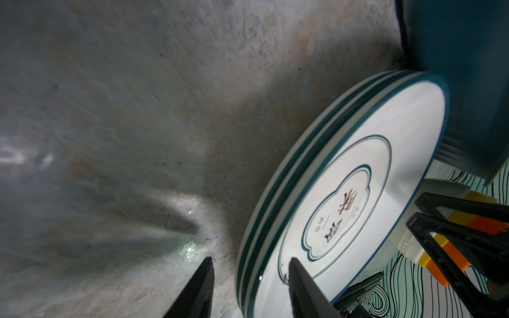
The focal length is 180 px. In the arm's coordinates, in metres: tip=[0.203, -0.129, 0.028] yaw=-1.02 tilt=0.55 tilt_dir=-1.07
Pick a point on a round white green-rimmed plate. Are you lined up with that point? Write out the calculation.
Round white green-rimmed plate: pixel (358, 183)
Going straight down, the gripper lands at: (228, 233)
Offset right in the picture ≈ 0.103 m
Offset up in the picture ≈ 0.009 m
Picture right, in the arm's axes = (cos(yaw), sin(yaw)) = (cos(-1.02), sin(-1.02)) = (0.523, -0.852)
Picture up, in the arm's axes = (-sin(yaw), cos(yaw)) = (0.852, 0.523)
Move = offset right · picture right + offset up · picture up = 0.103 · (0.523, -0.852) + 0.009 · (0.852, 0.523) = (0.062, -0.083) m
Target = tip + move = (0.203, -0.129) + (0.062, -0.083) = (0.265, -0.212) m
Length of the move = √(0.062² + (-0.083)²) = 0.104 m
Lined up (within 0.02 m)? 0.104 ≥ 0.02, so no
